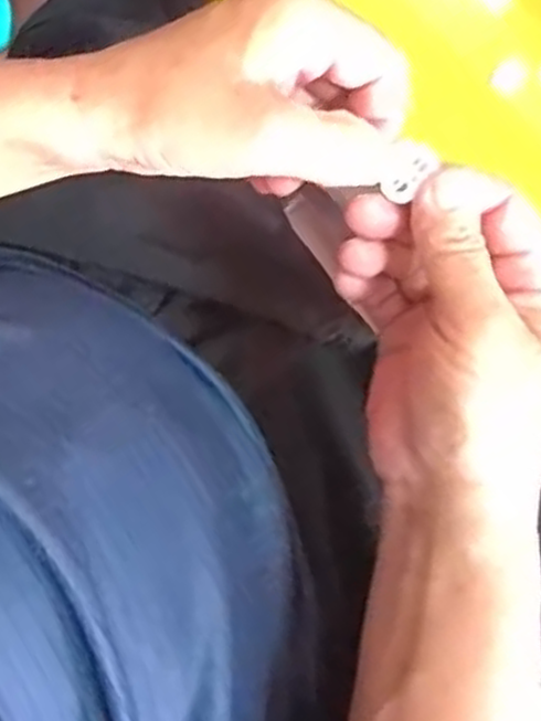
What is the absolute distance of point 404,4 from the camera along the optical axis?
430mm

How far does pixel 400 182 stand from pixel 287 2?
3.12 inches

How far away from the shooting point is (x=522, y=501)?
311 mm

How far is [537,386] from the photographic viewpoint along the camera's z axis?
309mm

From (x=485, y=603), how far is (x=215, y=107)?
0.186m

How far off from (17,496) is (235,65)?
15.8 cm

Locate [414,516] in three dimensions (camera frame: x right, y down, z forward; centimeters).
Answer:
(4.9, 5.2, 32.2)

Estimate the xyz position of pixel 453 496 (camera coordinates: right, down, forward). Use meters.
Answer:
(0.059, 0.043, 0.307)

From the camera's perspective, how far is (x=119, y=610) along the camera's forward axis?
0.285 meters

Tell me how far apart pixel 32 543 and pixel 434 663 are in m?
0.142

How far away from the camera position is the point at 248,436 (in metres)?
0.386

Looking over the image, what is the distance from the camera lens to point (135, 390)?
0.337 m

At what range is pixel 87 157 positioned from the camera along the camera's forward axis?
0.293 meters

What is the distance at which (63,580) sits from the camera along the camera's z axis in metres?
0.266

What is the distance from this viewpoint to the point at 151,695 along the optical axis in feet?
0.960

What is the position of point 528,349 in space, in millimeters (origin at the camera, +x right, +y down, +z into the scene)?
(86, -7, 305)
